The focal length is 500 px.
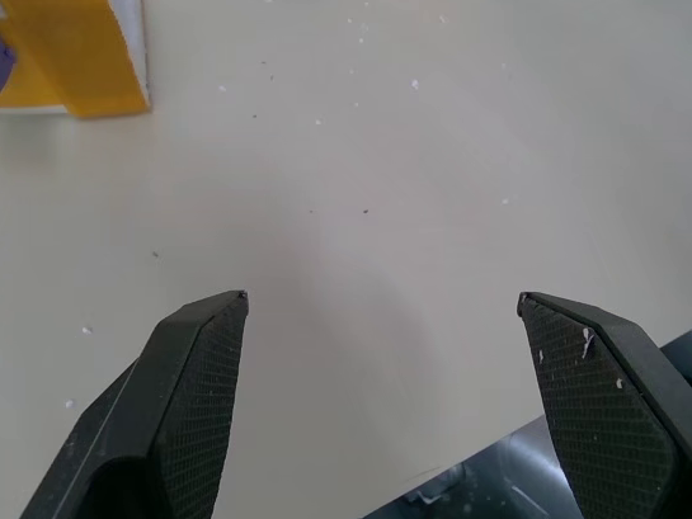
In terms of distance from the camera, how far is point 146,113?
23.9 cm

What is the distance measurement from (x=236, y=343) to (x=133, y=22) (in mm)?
199

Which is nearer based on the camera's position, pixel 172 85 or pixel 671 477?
pixel 671 477

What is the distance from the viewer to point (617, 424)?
0.070 meters

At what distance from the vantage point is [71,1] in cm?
17.9

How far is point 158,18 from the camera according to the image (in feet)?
0.863

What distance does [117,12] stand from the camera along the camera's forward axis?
0.645 ft

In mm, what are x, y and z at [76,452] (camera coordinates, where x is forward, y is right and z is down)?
(60, -33, 24)

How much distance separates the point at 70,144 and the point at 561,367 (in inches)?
8.94

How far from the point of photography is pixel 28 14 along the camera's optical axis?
17.8cm

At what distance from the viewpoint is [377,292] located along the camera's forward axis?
0.210 meters

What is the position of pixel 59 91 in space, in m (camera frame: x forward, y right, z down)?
(0.215, -0.125, -0.073)

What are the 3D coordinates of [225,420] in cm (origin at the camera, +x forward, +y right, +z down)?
(8.7, -2.1, 2.8)

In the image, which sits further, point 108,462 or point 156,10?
point 156,10

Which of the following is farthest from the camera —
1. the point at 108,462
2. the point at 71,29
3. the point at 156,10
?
the point at 156,10

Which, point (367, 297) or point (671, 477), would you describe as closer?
point (671, 477)

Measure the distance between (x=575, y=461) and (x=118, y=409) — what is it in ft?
0.231

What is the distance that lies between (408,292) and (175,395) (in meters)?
0.155

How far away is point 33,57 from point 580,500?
231 mm

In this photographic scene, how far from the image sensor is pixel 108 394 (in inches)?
2.64

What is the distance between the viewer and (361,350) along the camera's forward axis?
195 mm

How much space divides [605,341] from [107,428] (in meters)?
0.071

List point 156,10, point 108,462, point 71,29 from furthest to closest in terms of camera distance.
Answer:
point 156,10 > point 71,29 > point 108,462
